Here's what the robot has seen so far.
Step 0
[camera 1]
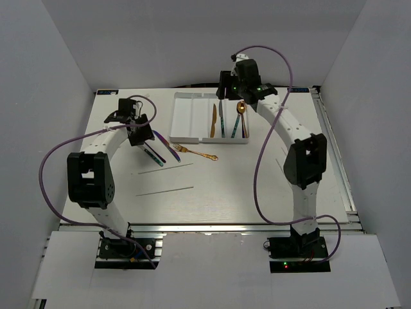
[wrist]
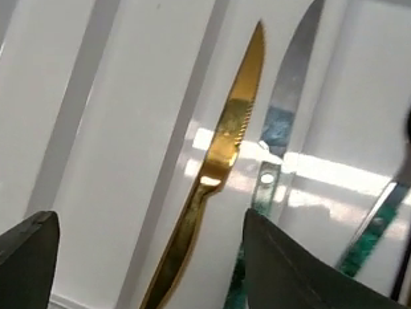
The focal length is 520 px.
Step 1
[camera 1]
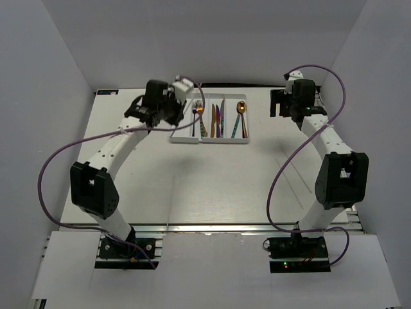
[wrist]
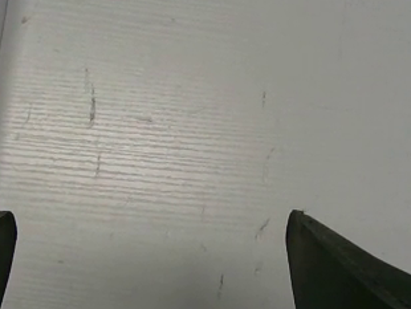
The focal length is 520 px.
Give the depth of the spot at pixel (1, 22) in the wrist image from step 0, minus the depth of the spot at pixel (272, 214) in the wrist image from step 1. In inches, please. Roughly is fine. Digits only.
3
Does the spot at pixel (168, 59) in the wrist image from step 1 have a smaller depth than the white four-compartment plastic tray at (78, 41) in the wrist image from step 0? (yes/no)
yes
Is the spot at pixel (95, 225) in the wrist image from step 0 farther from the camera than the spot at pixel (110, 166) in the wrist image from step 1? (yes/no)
yes
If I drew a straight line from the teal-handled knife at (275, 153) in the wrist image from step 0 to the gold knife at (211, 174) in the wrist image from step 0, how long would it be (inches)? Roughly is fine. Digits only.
2
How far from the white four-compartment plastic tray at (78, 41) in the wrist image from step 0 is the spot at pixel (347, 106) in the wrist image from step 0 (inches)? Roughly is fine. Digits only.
8
